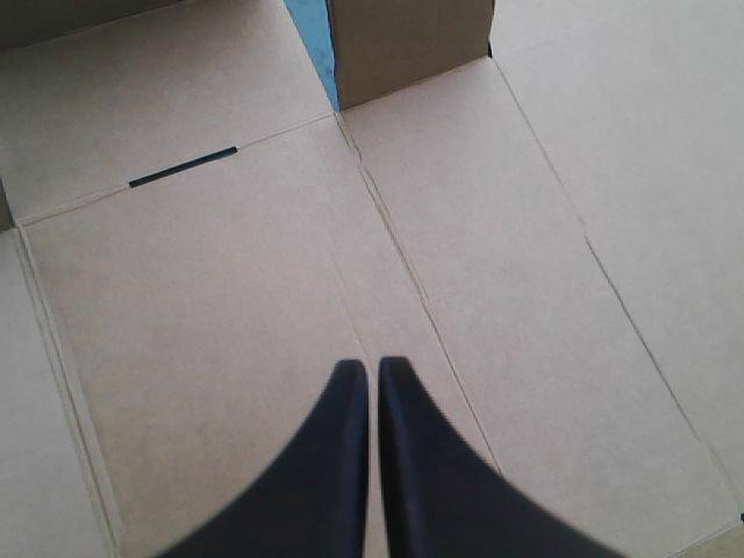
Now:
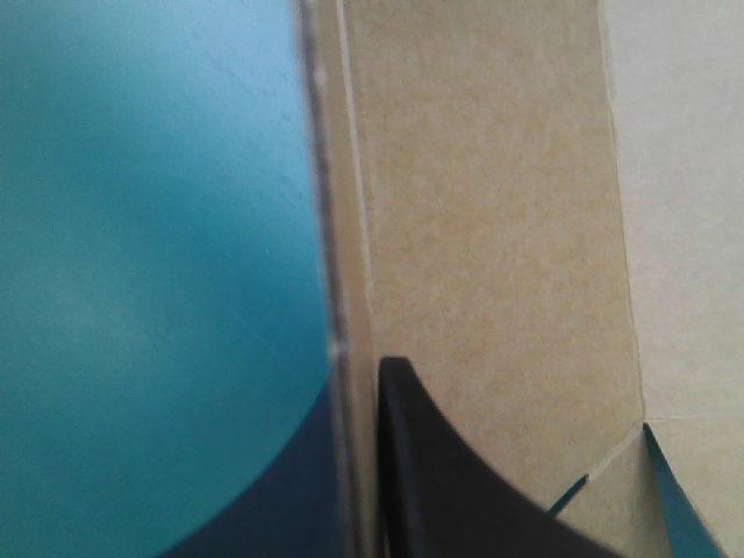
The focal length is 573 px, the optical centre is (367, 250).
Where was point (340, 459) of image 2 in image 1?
on the gripper
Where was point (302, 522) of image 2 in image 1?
on the gripper
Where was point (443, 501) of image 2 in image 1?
on the gripper
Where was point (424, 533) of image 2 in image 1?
on the gripper
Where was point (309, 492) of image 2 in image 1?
on the gripper
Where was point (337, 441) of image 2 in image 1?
on the gripper
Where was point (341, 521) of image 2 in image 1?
on the gripper
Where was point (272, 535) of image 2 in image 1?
on the gripper
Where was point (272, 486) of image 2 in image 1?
on the gripper
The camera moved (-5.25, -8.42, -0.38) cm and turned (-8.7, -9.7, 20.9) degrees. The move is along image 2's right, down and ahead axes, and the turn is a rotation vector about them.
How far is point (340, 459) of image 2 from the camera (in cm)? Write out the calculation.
Match in image 1: it moves with the camera, so can't triangulate
Depth by eye ≈ 8.1 cm
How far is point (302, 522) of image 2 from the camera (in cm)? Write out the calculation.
Match in image 1: it moves with the camera, so can't triangulate
Depth by eye ≈ 6.5 cm
